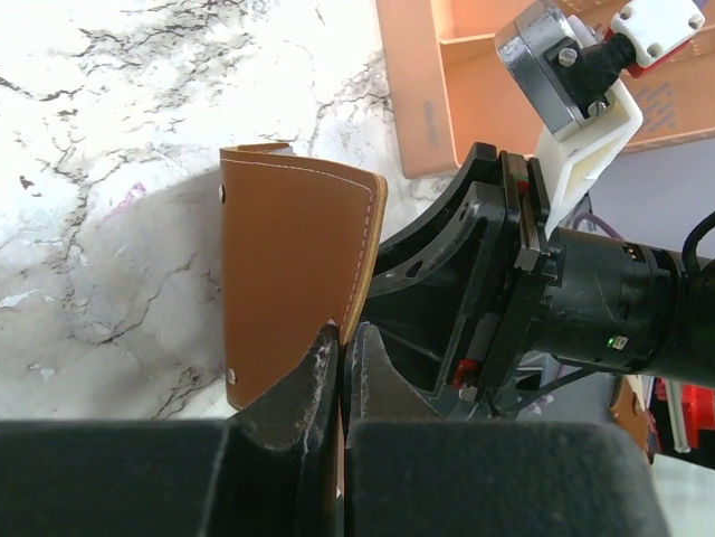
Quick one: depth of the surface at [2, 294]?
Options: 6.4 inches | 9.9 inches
6.4 inches
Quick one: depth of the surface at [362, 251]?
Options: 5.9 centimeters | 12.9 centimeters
12.9 centimeters
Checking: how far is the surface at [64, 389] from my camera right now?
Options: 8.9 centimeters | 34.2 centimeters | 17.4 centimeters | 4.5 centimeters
17.4 centimeters
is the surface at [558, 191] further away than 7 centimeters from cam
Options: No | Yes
Yes
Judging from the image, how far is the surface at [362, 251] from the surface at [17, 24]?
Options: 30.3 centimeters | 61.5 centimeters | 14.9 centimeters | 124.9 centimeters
14.9 centimeters
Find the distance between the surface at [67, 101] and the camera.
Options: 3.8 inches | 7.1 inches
7.1 inches
